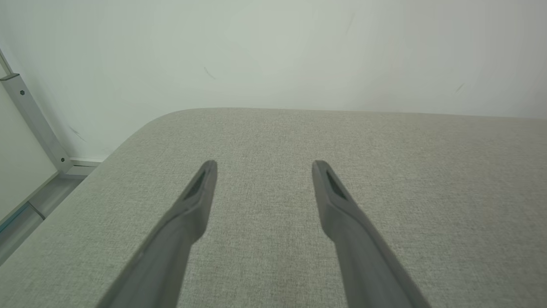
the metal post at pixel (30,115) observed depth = 55.8 centimetres
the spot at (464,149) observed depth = 29.2 centimetres
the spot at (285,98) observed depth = 55.8 centimetres
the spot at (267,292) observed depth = 16.8 centimetres
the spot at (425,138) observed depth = 31.7 centimetres
